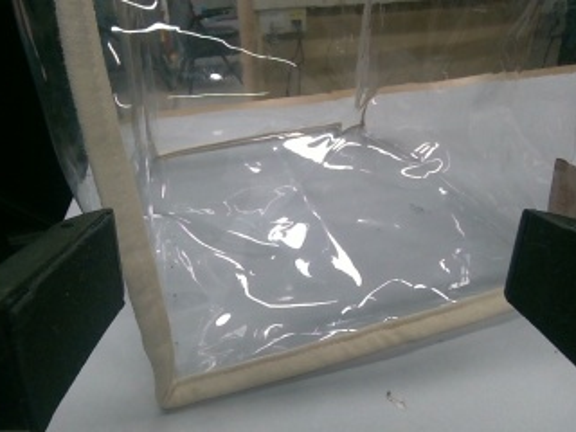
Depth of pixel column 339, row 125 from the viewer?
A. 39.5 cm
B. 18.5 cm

A

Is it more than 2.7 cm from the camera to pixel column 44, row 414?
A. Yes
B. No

A

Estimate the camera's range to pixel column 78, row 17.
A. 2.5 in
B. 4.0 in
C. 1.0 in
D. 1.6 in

B

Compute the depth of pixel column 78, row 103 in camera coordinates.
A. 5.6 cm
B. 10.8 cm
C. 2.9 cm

B

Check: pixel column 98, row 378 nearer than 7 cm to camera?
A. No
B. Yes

A

